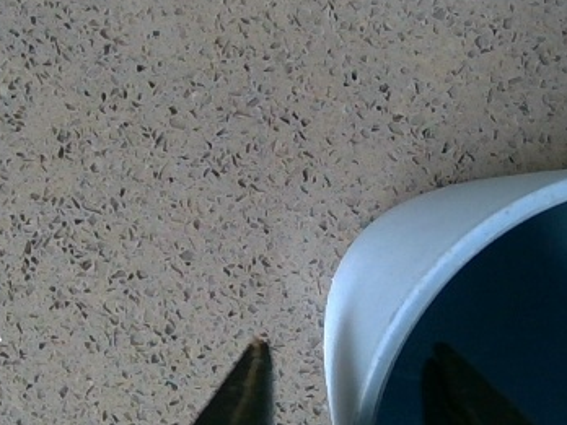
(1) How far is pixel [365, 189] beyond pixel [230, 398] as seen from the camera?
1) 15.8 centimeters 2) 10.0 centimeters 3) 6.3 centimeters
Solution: 2
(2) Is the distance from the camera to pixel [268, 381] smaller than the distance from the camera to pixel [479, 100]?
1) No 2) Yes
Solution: 2
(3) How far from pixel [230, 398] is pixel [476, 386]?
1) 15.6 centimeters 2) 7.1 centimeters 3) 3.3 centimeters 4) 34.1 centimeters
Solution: 3
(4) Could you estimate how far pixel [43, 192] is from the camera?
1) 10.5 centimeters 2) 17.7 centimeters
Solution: 2
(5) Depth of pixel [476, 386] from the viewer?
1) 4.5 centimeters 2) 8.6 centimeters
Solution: 2
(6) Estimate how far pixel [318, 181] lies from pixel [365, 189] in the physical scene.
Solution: 1.4 centimeters.
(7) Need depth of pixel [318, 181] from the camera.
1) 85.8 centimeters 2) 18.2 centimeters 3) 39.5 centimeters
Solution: 2
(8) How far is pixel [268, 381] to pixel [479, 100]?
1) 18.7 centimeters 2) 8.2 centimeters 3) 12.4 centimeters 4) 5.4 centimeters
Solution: 3
